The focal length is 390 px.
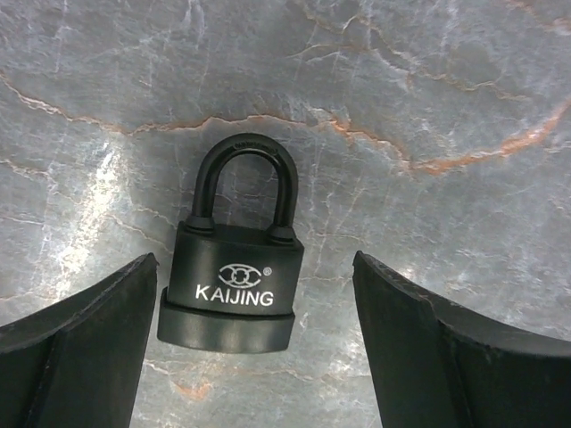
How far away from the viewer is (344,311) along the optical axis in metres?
0.194

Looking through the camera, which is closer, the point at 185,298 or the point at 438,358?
the point at 438,358

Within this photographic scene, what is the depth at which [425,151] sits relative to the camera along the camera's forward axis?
0.176 meters

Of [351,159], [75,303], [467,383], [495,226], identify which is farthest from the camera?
[495,226]

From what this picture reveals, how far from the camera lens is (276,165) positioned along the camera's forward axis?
0.153m

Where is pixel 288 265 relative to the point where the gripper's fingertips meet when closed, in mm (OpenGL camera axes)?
(13, -2, -6)

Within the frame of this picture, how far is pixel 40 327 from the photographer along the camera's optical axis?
77 millimetres

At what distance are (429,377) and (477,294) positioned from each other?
140 millimetres

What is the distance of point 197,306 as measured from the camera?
148 millimetres

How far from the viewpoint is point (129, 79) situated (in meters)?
0.143

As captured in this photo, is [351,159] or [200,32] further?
[351,159]

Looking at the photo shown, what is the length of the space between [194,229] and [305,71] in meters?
0.077

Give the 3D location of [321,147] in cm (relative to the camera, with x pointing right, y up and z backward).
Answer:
(1.5, 2.8, -16.6)

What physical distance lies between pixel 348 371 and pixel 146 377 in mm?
103

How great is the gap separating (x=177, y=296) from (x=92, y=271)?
0.046 metres

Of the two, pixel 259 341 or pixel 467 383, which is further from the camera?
pixel 259 341

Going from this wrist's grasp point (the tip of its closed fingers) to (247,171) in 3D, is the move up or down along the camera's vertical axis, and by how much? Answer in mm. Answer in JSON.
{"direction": "up", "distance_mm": 37}

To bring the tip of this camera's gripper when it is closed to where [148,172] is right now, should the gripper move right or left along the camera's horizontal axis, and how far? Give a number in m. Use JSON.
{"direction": "left", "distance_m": 0.045}

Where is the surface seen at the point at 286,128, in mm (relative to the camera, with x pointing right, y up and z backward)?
(0, 35, -161)

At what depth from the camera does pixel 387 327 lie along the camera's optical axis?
0.111 m

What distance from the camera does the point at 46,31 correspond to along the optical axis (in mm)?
133

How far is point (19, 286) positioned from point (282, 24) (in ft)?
0.506

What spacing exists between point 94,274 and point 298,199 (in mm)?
95

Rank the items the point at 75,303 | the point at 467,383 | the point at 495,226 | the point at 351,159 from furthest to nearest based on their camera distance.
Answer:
the point at 495,226 → the point at 351,159 → the point at 75,303 → the point at 467,383

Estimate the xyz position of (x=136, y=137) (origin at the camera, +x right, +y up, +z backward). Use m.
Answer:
(-0.059, 0.030, -0.150)

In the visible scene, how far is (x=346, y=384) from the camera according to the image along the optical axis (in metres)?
0.209

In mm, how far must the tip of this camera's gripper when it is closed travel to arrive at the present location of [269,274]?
8
